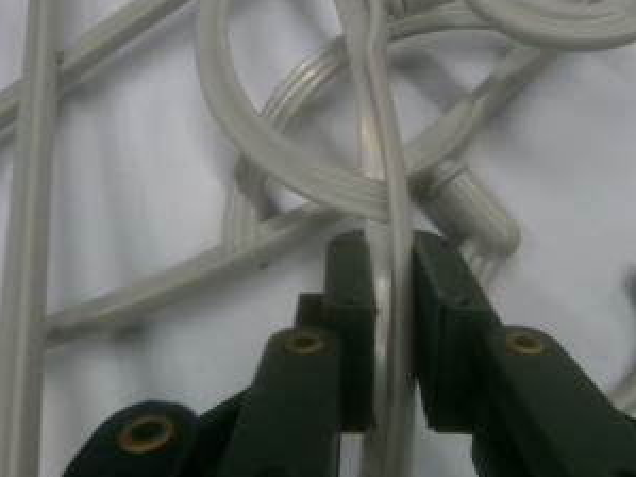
**Out of the point at (x=145, y=388) and the point at (x=492, y=450), which one is the farther away?**
The point at (x=145, y=388), it's more distant.

**The point at (x=220, y=390) — depth?**
12.7 cm, roughly.

**How far is the point at (x=220, y=390) from the point at (x=439, y=56)?**
That's roughly 12.3 cm.

**Can you tell how far the point at (x=439, y=56) is from the camera?**
That's 15.0 cm.

**i need the depth for the point at (x=35, y=222)**
About 12.5 cm from the camera.

**Guess how far the point at (x=84, y=388) is from the lens.**
I'd estimate 13.2 cm.

**What distance is the point at (x=79, y=437) from the camera at?**
Roughly 12.8 cm from the viewpoint.

